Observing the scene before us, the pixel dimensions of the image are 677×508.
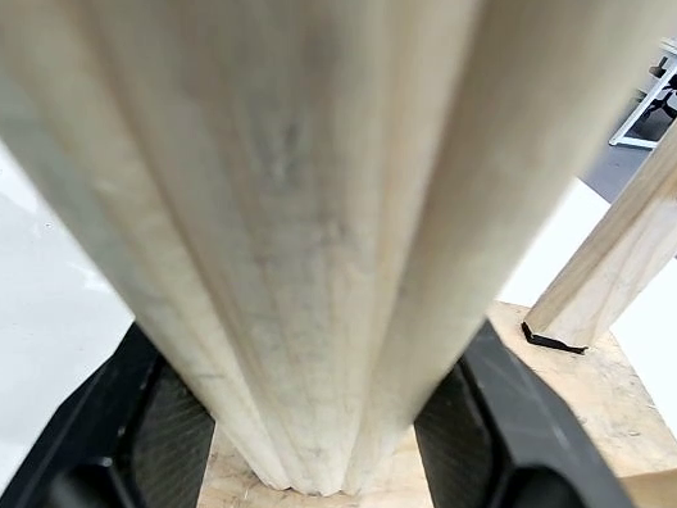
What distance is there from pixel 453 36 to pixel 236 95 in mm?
18

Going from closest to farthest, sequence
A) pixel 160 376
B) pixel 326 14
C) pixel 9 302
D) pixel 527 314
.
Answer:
1. pixel 326 14
2. pixel 160 376
3. pixel 9 302
4. pixel 527 314

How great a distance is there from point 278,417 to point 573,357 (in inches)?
7.82

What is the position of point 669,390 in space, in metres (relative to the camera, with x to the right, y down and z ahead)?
(0.190, 0.078, 0.231)

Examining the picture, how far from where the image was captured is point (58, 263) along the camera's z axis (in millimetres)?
194

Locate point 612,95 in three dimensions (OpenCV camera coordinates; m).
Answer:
(0.024, -0.014, 0.037)

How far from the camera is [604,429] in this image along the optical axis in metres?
0.184

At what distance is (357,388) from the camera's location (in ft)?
0.204

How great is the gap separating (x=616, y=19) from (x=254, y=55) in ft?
0.095

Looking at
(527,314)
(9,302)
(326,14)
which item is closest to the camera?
(326,14)

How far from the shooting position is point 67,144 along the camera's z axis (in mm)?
36

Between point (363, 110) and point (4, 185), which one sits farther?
point (4, 185)

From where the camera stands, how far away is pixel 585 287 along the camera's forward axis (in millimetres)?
196

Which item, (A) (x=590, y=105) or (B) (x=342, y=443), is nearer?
(A) (x=590, y=105)

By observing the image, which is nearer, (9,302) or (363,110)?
(363,110)

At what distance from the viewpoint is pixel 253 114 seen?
35 millimetres

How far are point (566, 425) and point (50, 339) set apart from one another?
0.192m

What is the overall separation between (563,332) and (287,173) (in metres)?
0.217

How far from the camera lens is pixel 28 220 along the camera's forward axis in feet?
0.687

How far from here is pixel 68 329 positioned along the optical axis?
170 mm

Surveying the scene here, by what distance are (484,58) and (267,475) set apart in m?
0.098

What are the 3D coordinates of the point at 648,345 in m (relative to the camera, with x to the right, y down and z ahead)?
(0.195, 0.058, 0.255)

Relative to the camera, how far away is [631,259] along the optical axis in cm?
19.2
